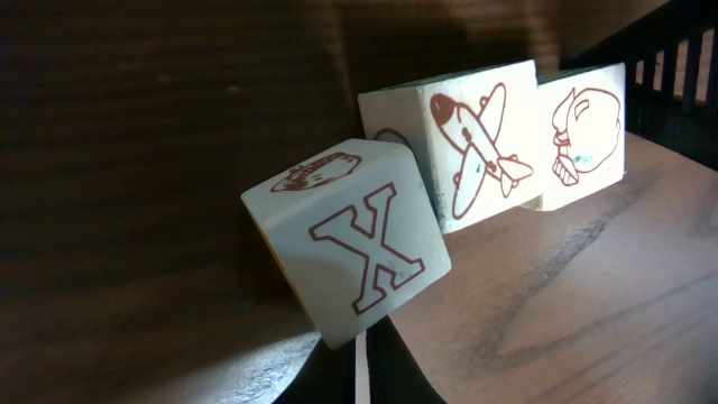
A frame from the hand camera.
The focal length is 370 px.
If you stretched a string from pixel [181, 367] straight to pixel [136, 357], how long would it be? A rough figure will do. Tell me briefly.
Around 1 centimeter.
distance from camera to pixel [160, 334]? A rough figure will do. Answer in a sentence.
I'd estimate 8 centimeters.
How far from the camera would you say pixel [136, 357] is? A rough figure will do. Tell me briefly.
Roughly 8 centimeters.
